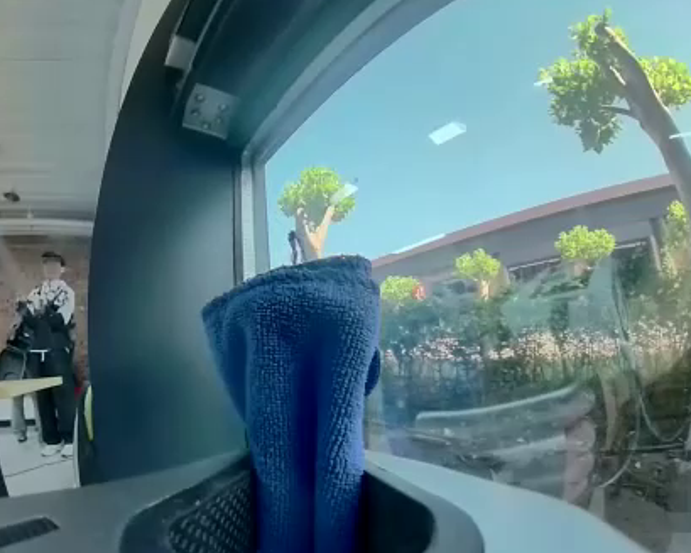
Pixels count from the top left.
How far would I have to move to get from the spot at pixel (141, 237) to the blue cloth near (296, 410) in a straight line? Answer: About 18.0 centimeters.
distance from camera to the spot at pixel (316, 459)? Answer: About 6.4 centimeters.
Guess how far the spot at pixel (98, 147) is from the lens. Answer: About 175.7 centimeters.
